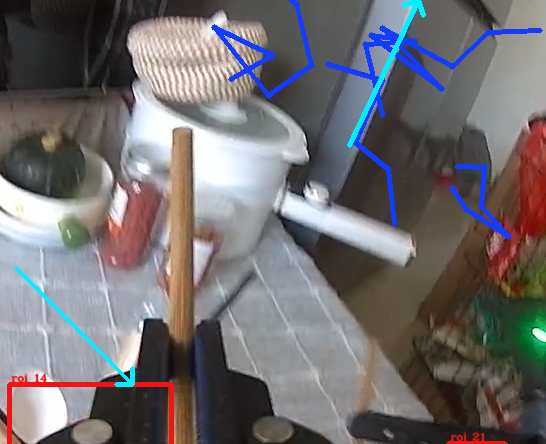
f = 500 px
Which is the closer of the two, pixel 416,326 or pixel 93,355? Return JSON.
{"result": "pixel 93,355"}

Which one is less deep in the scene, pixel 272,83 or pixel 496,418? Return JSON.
{"result": "pixel 496,418"}

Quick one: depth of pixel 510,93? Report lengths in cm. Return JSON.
{"result_cm": 260.8}

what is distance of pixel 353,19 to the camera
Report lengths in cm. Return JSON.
{"result_cm": 72.0}

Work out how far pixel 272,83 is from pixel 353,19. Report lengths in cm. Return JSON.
{"result_cm": 18.3}

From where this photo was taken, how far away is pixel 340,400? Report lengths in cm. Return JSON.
{"result_cm": 51.6}

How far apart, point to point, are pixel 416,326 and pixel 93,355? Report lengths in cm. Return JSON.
{"result_cm": 105.4}

